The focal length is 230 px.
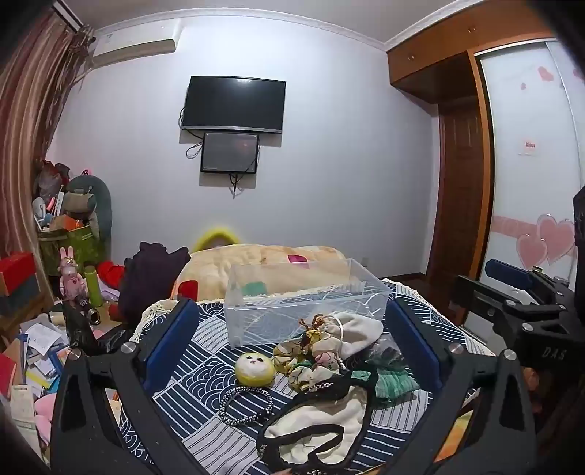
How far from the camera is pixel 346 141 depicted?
1.708 metres

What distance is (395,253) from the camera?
82.57 inches

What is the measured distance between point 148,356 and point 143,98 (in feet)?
6.253

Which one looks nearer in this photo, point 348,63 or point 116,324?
point 116,324

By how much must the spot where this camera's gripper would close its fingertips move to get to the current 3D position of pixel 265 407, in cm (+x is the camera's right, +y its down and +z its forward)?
(-3.1, 16.1, 6.9)

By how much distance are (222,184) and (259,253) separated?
0.850 meters

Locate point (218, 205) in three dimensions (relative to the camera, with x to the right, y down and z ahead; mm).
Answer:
(-538, -220, 1552)

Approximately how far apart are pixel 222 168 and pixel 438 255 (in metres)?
2.208

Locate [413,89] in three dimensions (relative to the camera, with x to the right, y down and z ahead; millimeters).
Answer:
(1215, -1483, 1673)

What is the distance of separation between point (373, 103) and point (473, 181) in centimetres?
118.7

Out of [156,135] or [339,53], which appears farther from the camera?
[339,53]

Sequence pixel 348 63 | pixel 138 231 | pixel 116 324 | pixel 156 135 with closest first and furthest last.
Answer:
pixel 116 324, pixel 156 135, pixel 138 231, pixel 348 63

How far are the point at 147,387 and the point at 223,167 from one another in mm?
1533

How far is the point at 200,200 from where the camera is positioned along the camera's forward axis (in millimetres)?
1506

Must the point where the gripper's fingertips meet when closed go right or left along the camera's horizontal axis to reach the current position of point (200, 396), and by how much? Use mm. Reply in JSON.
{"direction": "left", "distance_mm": 111}

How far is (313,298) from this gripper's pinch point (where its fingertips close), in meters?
0.329

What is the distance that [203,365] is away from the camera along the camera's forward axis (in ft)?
0.836

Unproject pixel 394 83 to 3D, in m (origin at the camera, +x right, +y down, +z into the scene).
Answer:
(0.995, -1.494, 1.663)

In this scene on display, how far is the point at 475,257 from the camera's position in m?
1.069

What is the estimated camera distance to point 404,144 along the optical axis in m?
1.871

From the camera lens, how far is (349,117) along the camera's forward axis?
65.64 inches

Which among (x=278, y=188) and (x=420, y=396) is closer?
(x=420, y=396)

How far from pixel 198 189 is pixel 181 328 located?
5.163ft

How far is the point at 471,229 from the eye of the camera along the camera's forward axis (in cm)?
159.8

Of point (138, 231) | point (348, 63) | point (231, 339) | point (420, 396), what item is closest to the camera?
point (420, 396)

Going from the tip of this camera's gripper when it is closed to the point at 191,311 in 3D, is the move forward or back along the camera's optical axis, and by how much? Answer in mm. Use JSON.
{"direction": "back", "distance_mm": 29}

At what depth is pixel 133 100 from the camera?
3.796 ft
